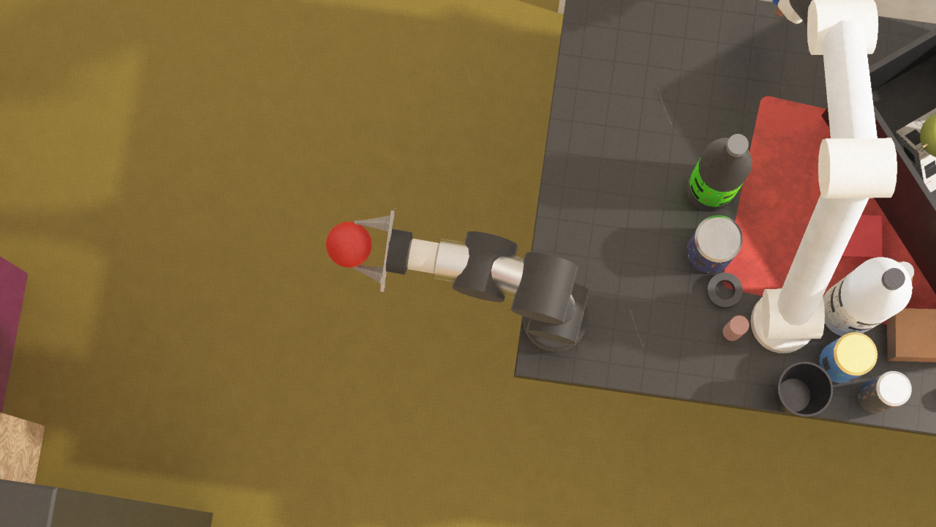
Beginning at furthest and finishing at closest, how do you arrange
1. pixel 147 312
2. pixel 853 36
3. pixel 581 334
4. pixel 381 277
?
pixel 147 312 → pixel 581 334 → pixel 381 277 → pixel 853 36

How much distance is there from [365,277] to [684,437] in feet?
2.276

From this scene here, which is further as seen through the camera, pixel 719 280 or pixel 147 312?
pixel 147 312

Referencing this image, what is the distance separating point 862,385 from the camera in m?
2.682

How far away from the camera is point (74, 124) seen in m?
3.407

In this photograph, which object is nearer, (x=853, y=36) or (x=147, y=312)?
(x=853, y=36)

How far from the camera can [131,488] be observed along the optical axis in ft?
10.772

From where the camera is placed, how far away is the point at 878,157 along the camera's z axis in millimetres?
2125

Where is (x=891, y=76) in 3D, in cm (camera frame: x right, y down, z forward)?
(67.8, -29.9, 272.7)

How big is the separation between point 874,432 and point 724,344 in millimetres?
721

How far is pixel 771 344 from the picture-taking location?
267.1cm

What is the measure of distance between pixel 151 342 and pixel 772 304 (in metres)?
1.317

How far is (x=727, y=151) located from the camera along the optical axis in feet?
8.086

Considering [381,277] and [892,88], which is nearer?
[381,277]

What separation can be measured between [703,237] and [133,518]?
0.962 m

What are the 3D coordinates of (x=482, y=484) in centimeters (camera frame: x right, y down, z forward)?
(2.9, 42.4, 327.9)

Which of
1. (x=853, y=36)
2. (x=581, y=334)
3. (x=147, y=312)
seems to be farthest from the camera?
(x=147, y=312)

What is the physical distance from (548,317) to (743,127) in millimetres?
570

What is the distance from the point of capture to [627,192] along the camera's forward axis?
2750 mm

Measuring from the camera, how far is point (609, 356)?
270.5cm

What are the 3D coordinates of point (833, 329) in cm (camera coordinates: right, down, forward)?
(57.7, 10.3, 268.8)

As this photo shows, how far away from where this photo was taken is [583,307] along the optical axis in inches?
102.49

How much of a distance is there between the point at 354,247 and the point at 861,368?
789mm
